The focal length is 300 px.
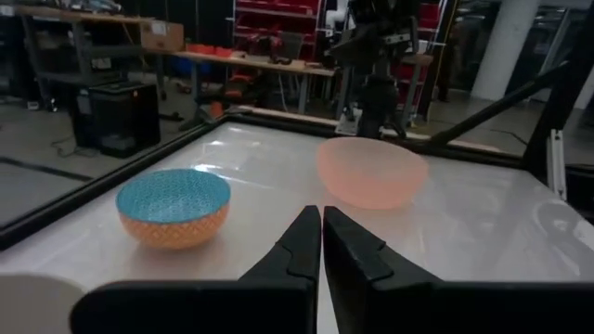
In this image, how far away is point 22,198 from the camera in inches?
71.40

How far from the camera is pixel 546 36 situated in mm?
3965

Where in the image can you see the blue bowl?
(174, 204)

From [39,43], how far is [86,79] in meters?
0.820

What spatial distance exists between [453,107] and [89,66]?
14.044 feet

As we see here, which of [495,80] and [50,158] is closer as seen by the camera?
[50,158]

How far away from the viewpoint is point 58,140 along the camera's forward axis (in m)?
2.622

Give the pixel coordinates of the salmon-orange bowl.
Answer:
(372, 173)

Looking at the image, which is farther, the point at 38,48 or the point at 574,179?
the point at 38,48

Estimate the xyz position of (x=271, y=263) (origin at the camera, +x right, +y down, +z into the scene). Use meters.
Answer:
(-0.006, 0.020, 0.065)

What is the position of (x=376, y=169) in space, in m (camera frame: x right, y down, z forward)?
(0.127, -0.001, 0.494)

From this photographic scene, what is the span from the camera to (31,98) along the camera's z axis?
10.488 ft

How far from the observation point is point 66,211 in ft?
1.230

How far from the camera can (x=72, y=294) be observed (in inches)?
8.27

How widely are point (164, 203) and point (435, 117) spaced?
3.648 metres

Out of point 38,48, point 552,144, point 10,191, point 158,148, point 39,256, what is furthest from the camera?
point 38,48

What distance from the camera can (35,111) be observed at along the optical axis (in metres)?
3.227

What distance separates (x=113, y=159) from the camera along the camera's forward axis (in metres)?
2.397

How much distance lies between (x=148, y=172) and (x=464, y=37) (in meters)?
4.875
